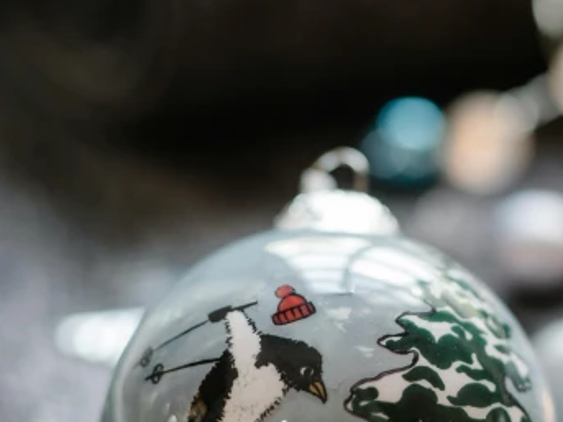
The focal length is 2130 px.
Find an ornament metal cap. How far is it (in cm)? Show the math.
Position in the image: (337, 199)
Opposite edges: (292, 199), (391, 212)
Size in the image = √((391 - 292)² + (212 - 199)²) = 100 px
True size ≈ 1.9 cm
Distance = focal length × true size / size in the image = 2130 × 1.9 / 100 = 40.5 cm
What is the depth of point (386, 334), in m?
0.356
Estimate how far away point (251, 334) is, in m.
0.355
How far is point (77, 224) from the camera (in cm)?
55.4
